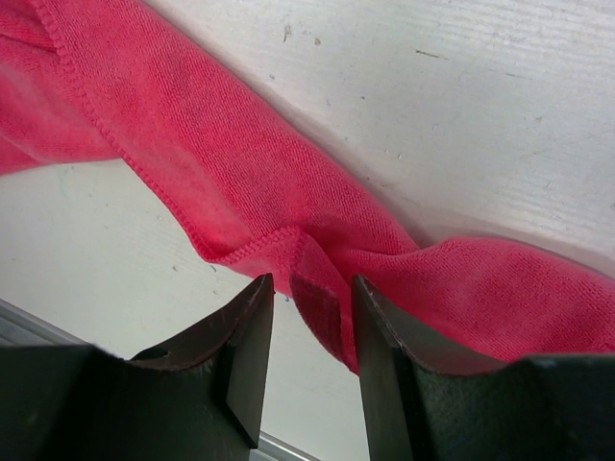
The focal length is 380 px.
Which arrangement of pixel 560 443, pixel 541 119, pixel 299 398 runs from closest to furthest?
pixel 560 443
pixel 541 119
pixel 299 398

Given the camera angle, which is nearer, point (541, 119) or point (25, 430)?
point (25, 430)

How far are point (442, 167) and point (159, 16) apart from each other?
0.488 feet

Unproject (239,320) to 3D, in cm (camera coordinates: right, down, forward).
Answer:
(-1.9, 2.1, 9.5)

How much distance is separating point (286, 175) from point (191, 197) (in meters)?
0.058

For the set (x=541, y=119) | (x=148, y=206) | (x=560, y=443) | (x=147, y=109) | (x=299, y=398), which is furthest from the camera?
(x=299, y=398)

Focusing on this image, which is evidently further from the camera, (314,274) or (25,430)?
(314,274)

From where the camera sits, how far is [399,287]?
0.564 feet

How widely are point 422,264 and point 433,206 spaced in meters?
0.030

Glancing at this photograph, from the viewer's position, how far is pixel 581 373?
0.032 meters

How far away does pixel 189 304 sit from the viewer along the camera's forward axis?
10.20 inches

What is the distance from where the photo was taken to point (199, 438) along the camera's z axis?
6.3 cm

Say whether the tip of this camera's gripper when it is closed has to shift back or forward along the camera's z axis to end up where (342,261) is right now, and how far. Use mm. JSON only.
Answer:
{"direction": "forward", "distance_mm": 28}

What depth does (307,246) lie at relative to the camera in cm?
16.5

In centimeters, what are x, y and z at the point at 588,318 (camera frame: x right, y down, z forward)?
(11.0, 3.3, 15.0)

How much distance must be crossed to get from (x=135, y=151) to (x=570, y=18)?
0.193 m

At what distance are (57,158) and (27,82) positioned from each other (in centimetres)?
4.3

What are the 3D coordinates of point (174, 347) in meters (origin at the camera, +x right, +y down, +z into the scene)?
(-0.029, 0.023, 0.077)

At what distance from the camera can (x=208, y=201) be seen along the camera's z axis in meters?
0.192

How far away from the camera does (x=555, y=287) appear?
0.504 ft

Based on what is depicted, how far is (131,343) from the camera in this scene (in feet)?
0.983

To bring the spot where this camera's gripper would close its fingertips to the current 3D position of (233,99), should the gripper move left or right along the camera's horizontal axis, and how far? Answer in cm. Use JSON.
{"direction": "left", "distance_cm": 3.6}

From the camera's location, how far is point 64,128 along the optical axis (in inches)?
8.00

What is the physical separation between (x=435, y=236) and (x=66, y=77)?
195mm

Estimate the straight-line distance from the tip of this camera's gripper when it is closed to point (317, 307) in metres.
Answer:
0.019

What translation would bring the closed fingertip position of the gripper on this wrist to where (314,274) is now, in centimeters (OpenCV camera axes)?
(0.1, -0.2, 1.5)
